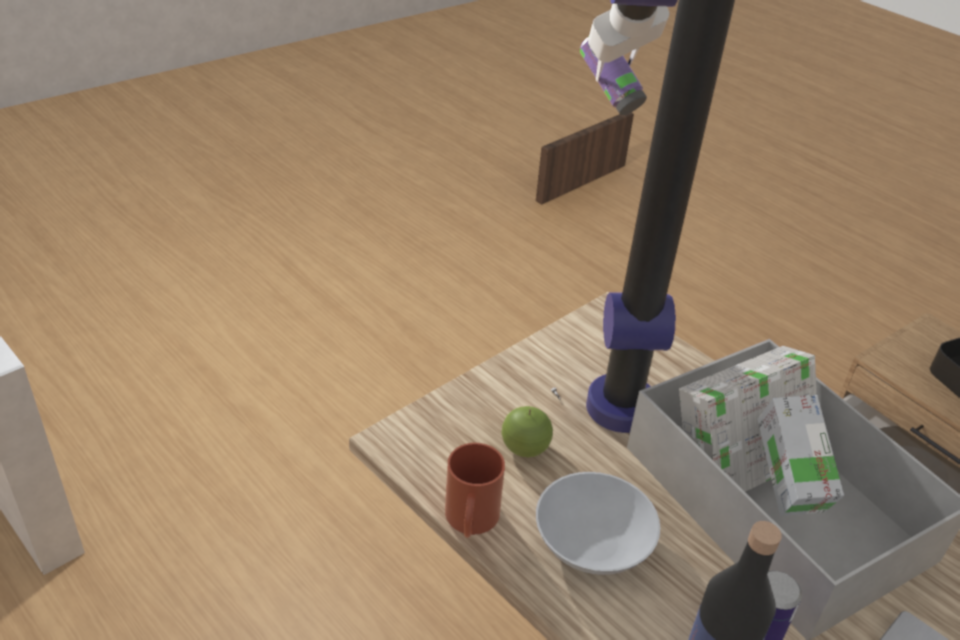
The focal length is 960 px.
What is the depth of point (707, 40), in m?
1.108
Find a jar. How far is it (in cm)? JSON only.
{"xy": [616, 81], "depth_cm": 165.6}
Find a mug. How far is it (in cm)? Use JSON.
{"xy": [474, 500], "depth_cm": 126.2}
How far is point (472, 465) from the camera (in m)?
1.346
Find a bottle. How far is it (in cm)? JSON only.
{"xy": [741, 592], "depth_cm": 100.9}
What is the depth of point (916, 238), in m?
3.595
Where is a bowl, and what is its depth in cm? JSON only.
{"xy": [597, 522], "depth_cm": 134.9}
